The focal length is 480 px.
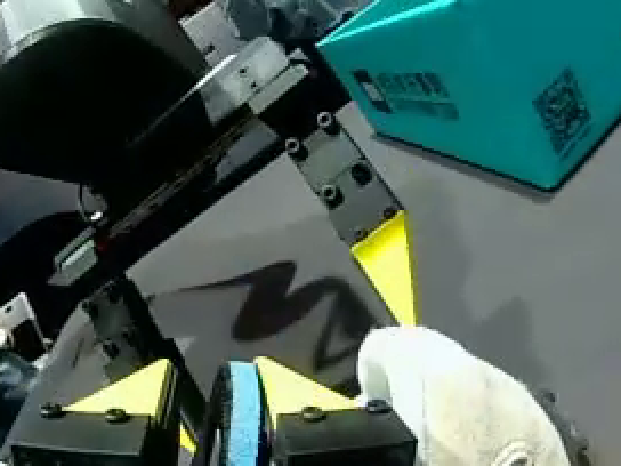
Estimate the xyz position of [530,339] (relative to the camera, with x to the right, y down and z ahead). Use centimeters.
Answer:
(11.2, 5.4, 22.3)

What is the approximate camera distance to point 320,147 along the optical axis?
0.159 metres

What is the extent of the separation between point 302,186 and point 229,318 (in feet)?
0.826

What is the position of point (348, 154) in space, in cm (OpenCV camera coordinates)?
(1.3, -2.5, 15.7)

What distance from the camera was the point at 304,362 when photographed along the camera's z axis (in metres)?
0.328

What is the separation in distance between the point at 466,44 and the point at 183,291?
459mm

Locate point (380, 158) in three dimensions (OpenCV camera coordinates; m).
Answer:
(0.082, -0.084, 0.556)

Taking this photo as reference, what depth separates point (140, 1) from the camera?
0.163 meters

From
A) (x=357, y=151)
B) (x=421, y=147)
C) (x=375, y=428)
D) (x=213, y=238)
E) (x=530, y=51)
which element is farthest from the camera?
(x=213, y=238)

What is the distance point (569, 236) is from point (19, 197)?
8.882 feet

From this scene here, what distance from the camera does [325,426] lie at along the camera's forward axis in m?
0.086

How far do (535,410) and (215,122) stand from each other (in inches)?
5.28

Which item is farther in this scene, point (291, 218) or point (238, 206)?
point (238, 206)

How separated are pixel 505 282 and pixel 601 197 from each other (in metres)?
0.081

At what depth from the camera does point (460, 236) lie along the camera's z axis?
1.102 feet

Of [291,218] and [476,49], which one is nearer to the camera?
[476,49]

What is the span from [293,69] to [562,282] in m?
0.184

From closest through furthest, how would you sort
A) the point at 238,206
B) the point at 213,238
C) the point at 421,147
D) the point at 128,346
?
the point at 128,346
the point at 421,147
the point at 213,238
the point at 238,206

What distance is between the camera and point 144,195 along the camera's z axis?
18.5 cm

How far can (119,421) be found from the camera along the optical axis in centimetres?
8.1

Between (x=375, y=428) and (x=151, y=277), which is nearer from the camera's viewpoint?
(x=375, y=428)

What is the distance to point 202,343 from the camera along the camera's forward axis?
1.451 feet

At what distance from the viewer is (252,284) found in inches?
19.38
